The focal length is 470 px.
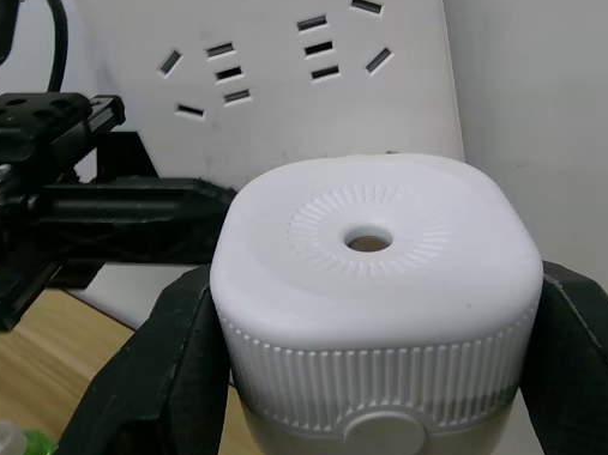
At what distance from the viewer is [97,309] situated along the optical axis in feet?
1.549

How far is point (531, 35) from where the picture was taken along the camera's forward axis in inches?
5.75

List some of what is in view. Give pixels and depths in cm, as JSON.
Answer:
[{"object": "white mosquito repellent heater", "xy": [375, 258], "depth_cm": 7.8}]

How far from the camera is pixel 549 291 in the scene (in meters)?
0.076

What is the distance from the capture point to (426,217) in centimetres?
8.7

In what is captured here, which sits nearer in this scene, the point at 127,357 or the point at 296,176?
the point at 127,357

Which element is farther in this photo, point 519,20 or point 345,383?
point 519,20

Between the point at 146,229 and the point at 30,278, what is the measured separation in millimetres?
32

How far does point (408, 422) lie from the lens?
0.234 feet

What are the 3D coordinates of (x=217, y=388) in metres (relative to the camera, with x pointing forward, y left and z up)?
(0.079, 0.014, -0.027)

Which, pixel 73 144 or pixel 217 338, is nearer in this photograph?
pixel 217 338

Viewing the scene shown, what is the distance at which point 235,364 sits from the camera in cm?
7.9

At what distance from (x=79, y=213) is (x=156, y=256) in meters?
0.022

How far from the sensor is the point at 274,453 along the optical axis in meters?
0.082

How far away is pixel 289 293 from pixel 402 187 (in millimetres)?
38

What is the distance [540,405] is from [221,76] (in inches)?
3.83

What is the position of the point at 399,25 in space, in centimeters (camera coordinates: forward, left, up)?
(10.7, -2.2, 4.7)

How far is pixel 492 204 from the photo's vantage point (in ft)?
0.288
